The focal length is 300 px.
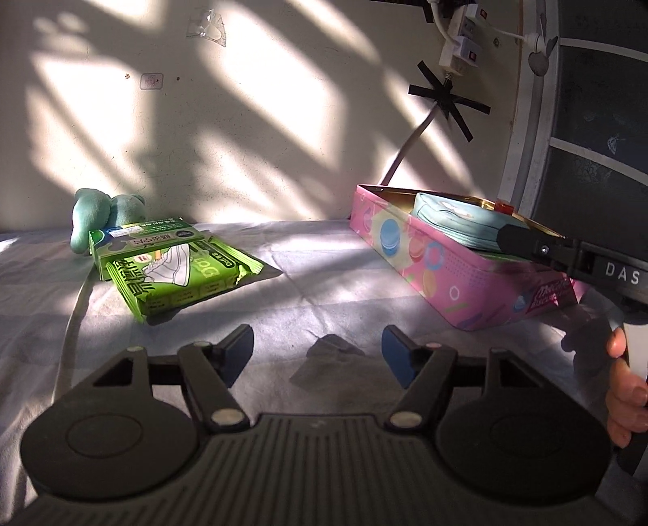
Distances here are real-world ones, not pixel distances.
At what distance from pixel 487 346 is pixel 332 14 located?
1.612 feet

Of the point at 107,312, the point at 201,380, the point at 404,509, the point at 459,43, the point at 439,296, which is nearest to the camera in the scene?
the point at 404,509

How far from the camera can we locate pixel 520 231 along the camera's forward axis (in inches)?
6.11

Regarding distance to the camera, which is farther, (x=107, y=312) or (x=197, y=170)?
(x=197, y=170)

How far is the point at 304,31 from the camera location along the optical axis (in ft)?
1.17

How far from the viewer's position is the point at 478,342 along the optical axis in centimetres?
23.5

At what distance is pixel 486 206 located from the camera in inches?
21.72

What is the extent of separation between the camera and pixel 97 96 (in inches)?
11.65

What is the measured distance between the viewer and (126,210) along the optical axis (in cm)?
31.8

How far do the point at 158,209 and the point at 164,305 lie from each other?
0.25m

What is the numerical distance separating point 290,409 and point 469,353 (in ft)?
0.51

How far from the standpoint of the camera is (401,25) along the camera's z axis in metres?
0.39

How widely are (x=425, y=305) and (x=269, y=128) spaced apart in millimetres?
328

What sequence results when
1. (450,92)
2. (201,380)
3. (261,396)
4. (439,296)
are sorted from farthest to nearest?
(450,92) > (439,296) > (261,396) > (201,380)

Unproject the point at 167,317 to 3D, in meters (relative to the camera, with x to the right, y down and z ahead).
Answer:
(-0.122, 0.046, 0.223)

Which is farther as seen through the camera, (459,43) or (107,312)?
(459,43)

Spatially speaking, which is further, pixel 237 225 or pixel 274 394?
pixel 237 225

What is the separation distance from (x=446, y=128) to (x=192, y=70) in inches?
18.35

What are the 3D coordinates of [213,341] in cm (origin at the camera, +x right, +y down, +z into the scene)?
(-7.5, 5.9, 20.7)

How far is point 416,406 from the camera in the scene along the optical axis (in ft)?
0.21

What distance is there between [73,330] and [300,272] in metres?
0.23

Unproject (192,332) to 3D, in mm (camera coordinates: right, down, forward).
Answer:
(-94, 55, 212)

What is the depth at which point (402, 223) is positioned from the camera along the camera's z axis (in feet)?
1.11
